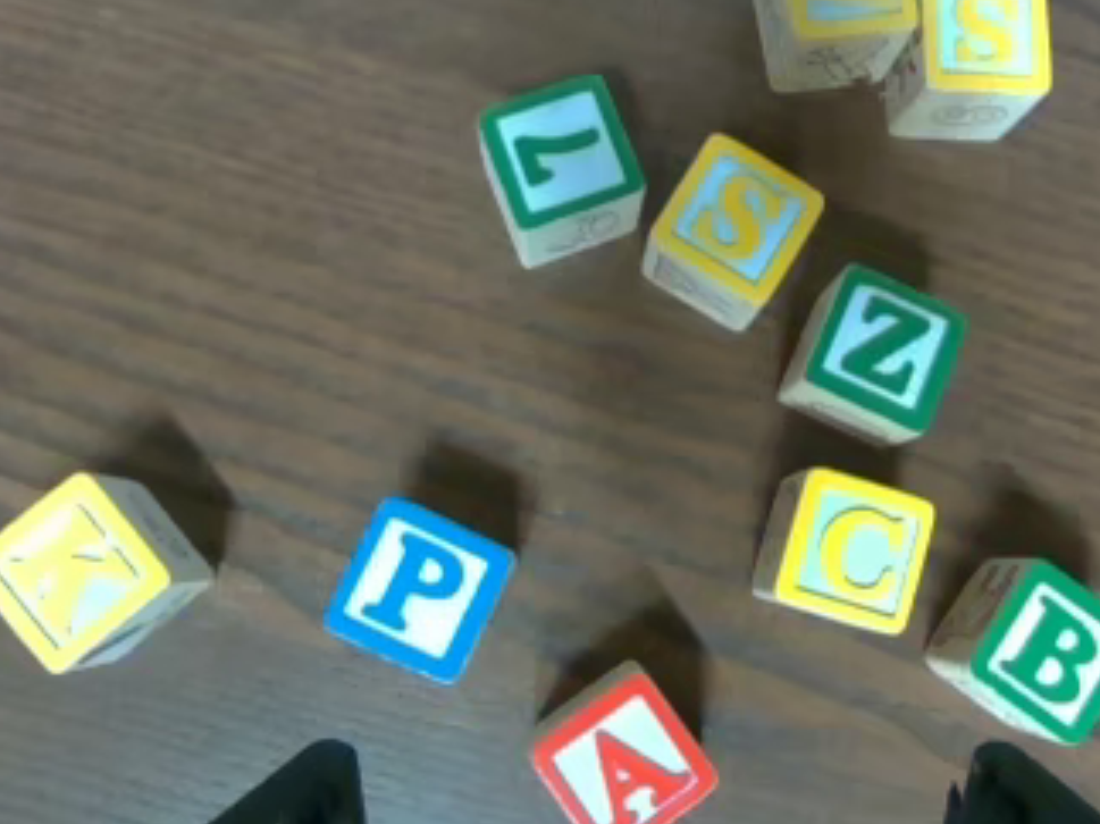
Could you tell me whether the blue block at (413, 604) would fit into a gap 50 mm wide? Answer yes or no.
Yes
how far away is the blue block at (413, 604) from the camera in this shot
228 mm
